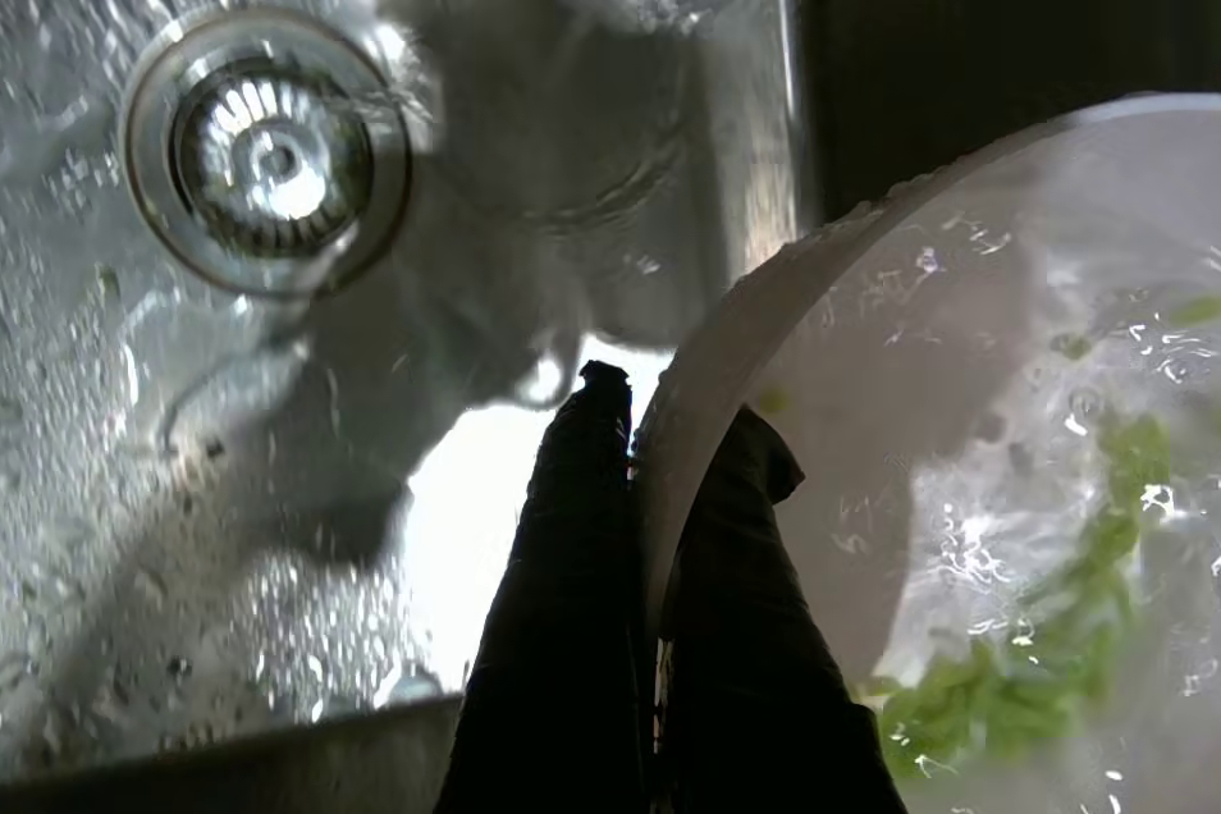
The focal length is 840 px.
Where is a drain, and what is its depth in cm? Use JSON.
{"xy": [263, 142], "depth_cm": 35.3}
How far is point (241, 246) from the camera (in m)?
0.363
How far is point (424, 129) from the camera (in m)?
0.361
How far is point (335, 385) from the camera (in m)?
0.385
